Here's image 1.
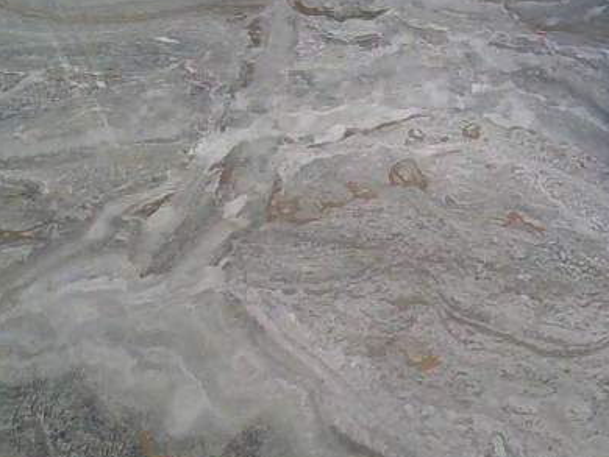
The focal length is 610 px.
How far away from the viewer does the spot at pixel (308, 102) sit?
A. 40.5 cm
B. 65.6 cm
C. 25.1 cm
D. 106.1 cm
C. 25.1 cm
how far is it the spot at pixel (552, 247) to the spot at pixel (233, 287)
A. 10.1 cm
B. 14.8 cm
A. 10.1 cm
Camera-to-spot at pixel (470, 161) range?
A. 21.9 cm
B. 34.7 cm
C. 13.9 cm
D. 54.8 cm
A. 21.9 cm
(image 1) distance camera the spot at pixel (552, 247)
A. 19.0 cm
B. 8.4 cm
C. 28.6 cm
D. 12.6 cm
A. 19.0 cm
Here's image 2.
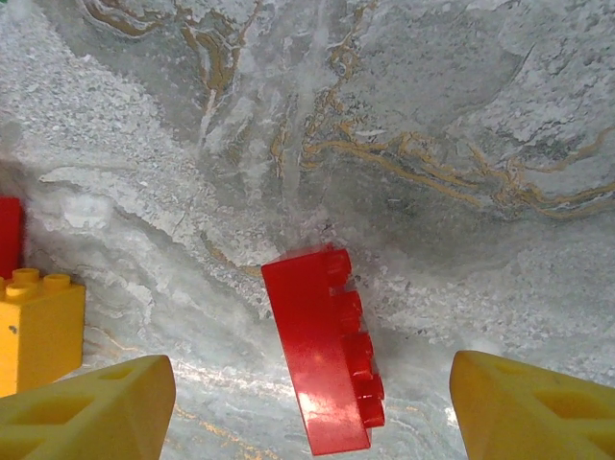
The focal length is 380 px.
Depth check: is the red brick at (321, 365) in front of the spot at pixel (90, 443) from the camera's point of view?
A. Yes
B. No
B. No
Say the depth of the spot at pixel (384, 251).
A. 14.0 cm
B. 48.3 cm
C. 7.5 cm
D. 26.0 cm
A. 14.0 cm
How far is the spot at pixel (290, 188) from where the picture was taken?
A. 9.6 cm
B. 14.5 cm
B. 14.5 cm
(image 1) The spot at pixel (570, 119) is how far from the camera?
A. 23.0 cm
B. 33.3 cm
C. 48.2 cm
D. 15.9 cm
A. 23.0 cm
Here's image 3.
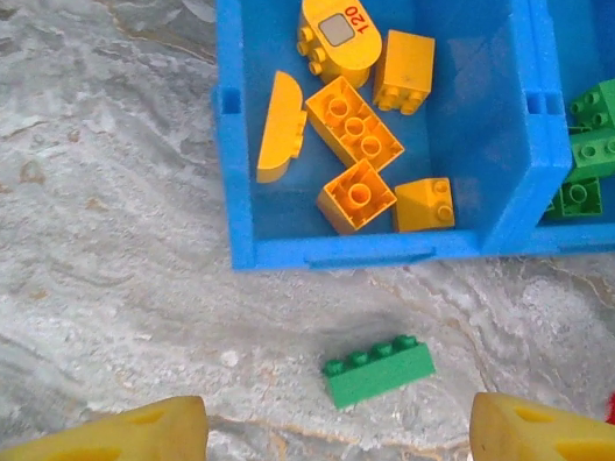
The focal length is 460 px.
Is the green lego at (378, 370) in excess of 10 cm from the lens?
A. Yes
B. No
A. Yes
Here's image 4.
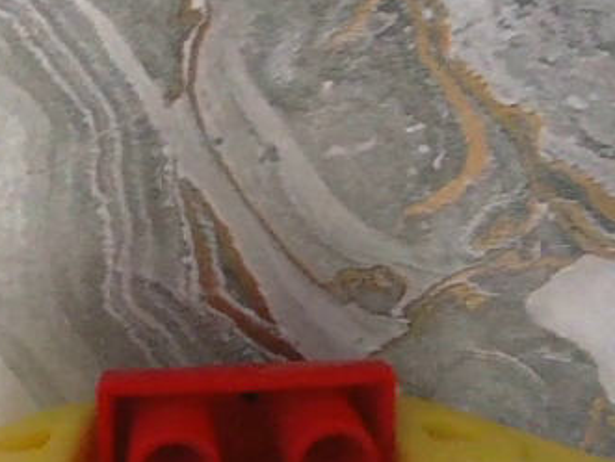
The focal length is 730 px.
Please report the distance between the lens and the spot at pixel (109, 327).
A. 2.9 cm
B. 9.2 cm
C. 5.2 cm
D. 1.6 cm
B. 9.2 cm
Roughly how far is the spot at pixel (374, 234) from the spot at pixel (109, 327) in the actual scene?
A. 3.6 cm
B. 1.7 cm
A. 3.6 cm
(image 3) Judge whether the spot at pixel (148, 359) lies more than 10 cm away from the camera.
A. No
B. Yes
B. Yes
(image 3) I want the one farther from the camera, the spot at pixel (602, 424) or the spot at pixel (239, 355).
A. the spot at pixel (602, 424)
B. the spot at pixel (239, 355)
B. the spot at pixel (239, 355)
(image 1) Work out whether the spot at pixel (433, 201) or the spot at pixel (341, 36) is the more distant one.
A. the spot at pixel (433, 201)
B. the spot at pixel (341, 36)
B. the spot at pixel (341, 36)
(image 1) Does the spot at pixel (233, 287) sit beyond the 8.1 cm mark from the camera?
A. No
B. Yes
B. Yes
